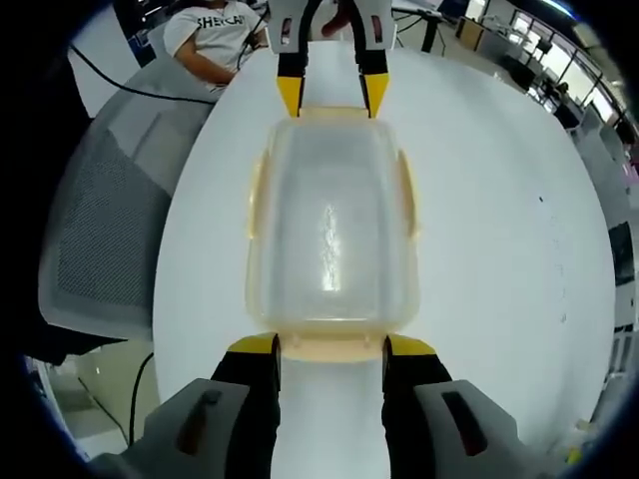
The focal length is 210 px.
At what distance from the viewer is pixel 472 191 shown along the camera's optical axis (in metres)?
0.222

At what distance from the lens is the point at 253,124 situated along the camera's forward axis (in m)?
0.265

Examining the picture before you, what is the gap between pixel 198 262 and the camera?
8.08 inches

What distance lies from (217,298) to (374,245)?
0.539 ft

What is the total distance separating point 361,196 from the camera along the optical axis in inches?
7.48

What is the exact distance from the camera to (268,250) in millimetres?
179

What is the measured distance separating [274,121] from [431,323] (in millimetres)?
323

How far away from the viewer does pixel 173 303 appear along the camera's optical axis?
19.2 cm

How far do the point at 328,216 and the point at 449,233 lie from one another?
0.136 meters

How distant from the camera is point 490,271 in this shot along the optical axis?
191mm

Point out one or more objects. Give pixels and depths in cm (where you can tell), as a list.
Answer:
- table (499, 220): 21.0 cm
- mesh chair (104, 230)
- white shirt (216, 40)

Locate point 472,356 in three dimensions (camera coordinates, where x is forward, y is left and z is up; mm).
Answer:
(164, -157, -123)

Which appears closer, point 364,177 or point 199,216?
point 364,177

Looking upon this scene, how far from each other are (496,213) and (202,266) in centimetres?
36.8

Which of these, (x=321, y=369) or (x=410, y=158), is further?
(x=410, y=158)

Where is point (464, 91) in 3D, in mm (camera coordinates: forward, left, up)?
(303, -304, 337)

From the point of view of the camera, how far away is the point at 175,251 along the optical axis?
0.210 metres

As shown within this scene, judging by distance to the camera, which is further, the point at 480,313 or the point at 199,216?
the point at 199,216
